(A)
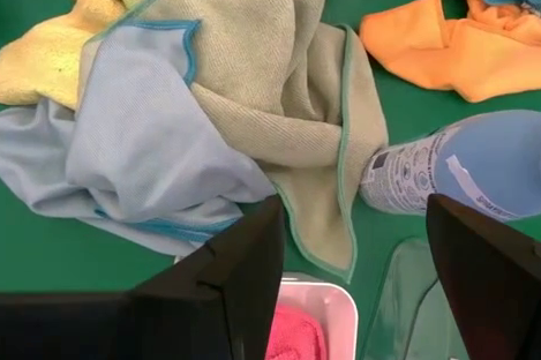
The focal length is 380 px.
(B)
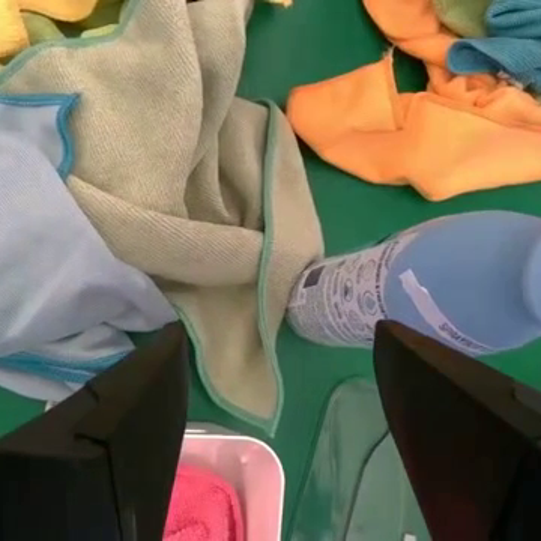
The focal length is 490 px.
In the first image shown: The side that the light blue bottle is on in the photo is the right.
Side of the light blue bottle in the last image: right.
